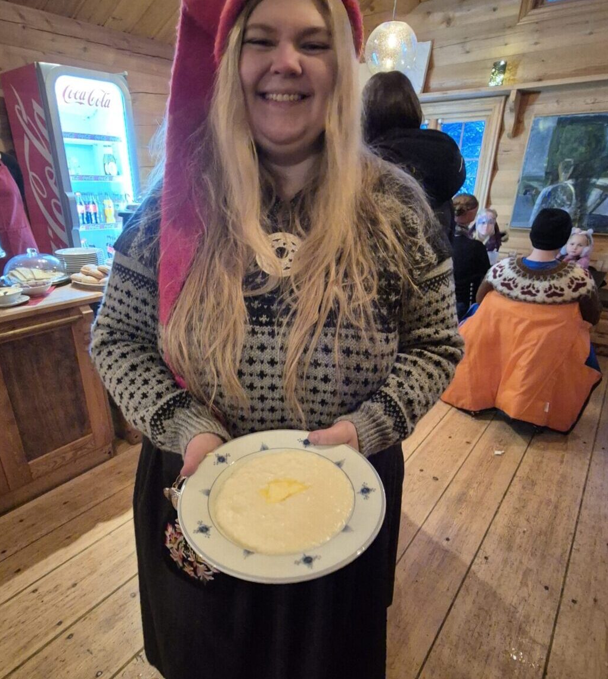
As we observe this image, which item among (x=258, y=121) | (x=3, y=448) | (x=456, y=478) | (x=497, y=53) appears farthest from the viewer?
(x=497, y=53)

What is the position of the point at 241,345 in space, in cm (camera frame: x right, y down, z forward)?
(-12, 1, 73)

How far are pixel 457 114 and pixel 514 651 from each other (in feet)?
14.0

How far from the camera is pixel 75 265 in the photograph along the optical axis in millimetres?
2002

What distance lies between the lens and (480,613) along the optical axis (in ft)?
4.72

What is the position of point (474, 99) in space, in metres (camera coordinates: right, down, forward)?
(1.59, -2.26, 3.96)

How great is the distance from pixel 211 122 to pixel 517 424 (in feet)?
8.20

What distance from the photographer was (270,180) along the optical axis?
80 centimetres

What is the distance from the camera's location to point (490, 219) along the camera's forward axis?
351 cm

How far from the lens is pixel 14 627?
49.4 inches

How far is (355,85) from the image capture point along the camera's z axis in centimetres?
76

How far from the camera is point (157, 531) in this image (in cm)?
82

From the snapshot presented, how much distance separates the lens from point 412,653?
1303mm

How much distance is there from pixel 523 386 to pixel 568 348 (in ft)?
0.98

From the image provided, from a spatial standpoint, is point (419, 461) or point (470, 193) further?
point (470, 193)

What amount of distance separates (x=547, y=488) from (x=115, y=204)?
3.55 metres

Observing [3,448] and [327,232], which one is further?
[3,448]

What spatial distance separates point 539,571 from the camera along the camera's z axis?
1607mm

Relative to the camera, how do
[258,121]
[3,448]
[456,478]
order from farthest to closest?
[456,478], [3,448], [258,121]

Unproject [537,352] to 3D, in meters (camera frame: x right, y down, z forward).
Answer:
(1.26, 0.07, 2.34)

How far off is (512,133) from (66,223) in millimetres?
3876

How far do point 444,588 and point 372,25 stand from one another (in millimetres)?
5113

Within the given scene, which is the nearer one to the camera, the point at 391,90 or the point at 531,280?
the point at 391,90
